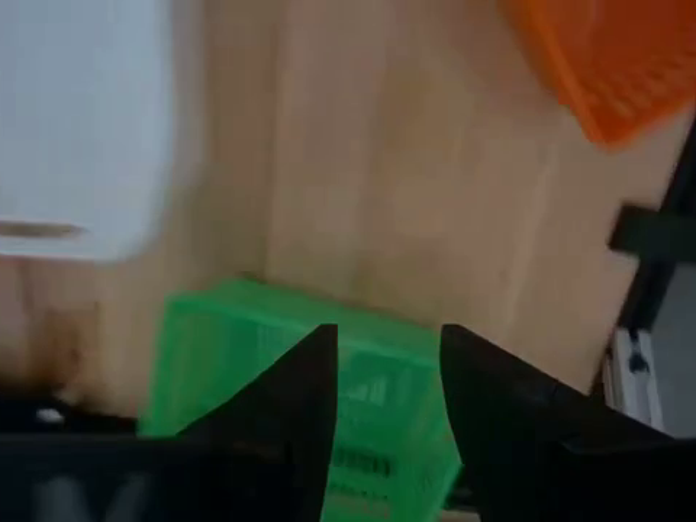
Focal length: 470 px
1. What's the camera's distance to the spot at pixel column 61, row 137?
236 mm
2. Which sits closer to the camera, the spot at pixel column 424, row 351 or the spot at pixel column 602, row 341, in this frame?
the spot at pixel column 424, row 351
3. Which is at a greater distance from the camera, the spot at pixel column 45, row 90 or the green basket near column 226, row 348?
the green basket near column 226, row 348
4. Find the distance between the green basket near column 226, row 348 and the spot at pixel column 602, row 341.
220 mm
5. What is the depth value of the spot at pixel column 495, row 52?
219 mm
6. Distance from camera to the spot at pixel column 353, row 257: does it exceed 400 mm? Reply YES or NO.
NO
